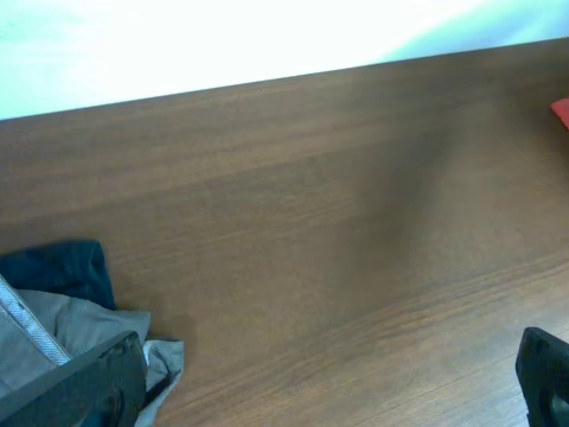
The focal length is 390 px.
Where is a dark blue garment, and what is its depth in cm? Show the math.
Location: (61, 267)
Opposite edges: (5, 254), (108, 276)
Size in the image = √((108 - 5)² + (276 - 254)²) = 105 px
Actual size ≈ 11.3 cm
Distance from the camera = focal length × actual size / size in the image = 390 × 11.3 / 105 = 42.0 cm
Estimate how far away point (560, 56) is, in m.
0.765
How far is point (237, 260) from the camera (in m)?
0.466
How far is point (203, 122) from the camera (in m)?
0.538
